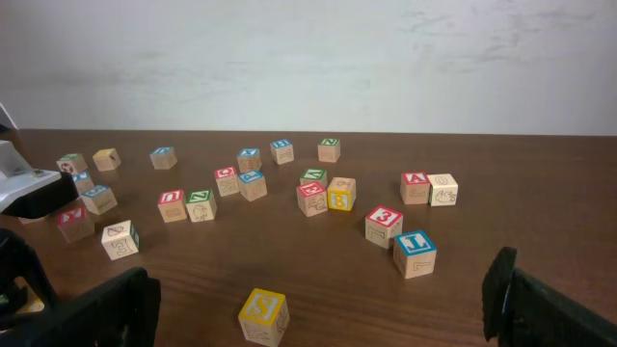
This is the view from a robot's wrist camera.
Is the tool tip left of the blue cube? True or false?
True.
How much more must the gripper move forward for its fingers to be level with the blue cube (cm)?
Around 16.1 cm.
